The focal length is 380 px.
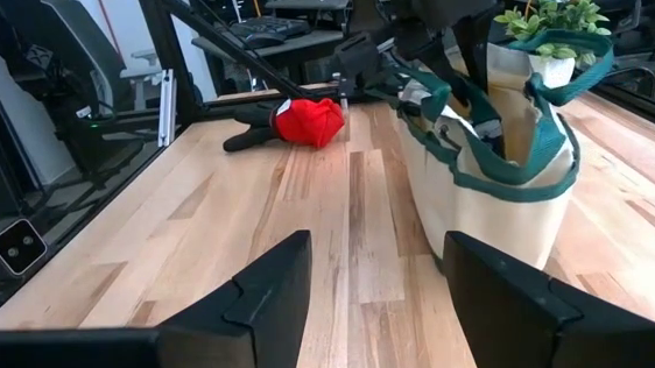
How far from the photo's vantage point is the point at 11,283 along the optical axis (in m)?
0.388

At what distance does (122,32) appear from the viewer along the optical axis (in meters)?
3.025

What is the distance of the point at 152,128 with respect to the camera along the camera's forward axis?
84.1cm

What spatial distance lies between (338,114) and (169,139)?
33.2 cm

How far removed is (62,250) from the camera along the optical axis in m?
0.426

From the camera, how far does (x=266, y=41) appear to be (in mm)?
1160

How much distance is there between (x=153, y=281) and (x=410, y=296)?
0.769 feet

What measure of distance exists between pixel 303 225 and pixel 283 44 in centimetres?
91.6

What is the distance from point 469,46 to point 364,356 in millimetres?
253

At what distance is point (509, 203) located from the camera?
0.222 m

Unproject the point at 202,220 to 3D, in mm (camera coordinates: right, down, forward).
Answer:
(-141, 42, 439)

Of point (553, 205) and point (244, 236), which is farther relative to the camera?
point (244, 236)

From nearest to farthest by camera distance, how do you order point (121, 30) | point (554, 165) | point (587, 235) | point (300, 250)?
point (300, 250)
point (554, 165)
point (587, 235)
point (121, 30)

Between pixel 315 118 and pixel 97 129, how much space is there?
603 mm

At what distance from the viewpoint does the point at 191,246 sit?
15.62 inches

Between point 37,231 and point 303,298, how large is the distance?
45.1 cm

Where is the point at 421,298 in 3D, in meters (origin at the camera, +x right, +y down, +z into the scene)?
(0.072, 0.088, 0.286)

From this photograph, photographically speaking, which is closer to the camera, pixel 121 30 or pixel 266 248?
pixel 266 248

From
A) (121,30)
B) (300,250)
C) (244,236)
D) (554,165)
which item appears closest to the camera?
(300,250)

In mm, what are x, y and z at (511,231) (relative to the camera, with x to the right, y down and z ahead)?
(115, 30, 231)

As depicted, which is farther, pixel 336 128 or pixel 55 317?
pixel 336 128

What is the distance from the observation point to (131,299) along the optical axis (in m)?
0.340

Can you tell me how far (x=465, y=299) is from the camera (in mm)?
90
